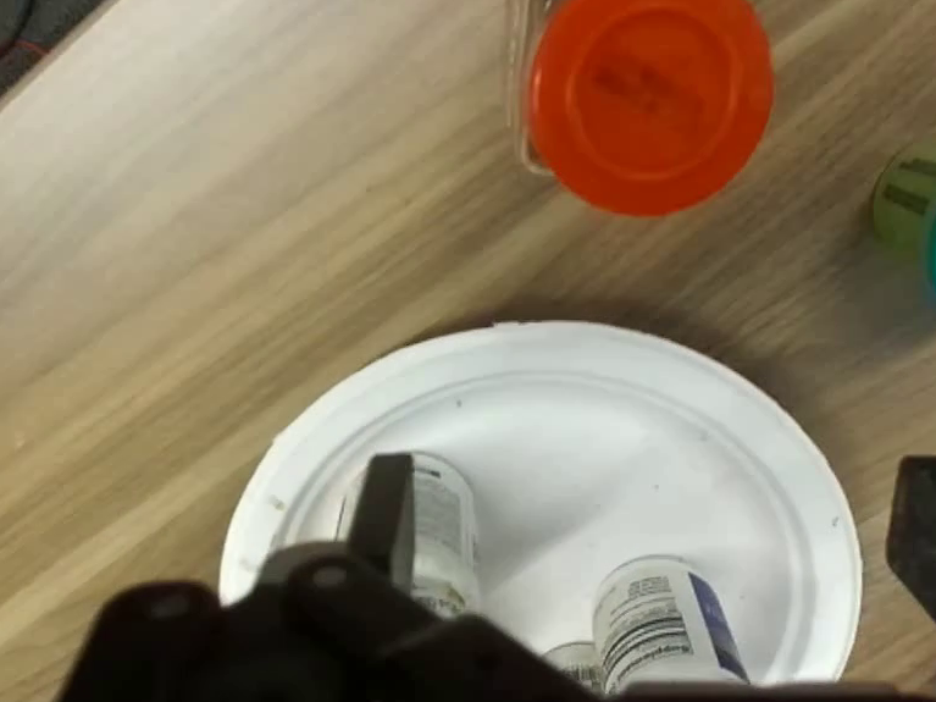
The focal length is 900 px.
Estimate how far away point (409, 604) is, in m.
0.11
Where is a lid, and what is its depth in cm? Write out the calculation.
Position in the image: (648, 84)
Opposite edges: (527, 87), (771, 87)
Apparent size = 771 - 527 = 244 px
True size ≈ 4.3 cm
Depth = focal length × true size / apparent size = 900 × 4.3 / 244 = 15.9 cm
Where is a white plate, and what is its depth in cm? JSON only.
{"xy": [626, 453], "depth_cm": 30.4}
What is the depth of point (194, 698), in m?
0.10
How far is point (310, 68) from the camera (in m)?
0.26
